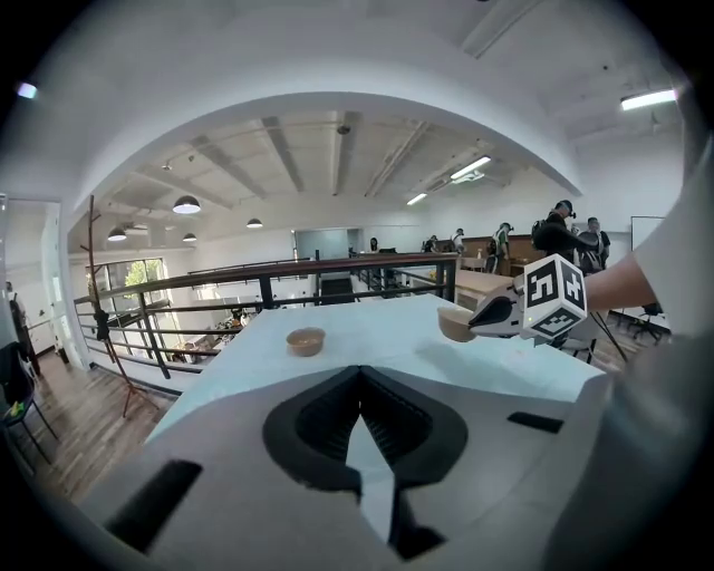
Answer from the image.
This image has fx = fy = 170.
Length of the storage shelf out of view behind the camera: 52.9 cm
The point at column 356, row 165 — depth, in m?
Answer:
4.28
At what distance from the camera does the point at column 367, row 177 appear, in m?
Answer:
5.01
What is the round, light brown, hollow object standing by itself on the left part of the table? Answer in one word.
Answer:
Bowl
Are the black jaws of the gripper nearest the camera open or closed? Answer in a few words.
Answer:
Closed, with the tips together.
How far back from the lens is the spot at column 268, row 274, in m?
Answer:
0.95
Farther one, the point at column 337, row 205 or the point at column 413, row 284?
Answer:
point at column 337, row 205
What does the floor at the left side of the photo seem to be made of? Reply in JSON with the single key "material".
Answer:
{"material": "wood"}
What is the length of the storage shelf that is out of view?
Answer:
The storage shelf is 52.9 cm long.
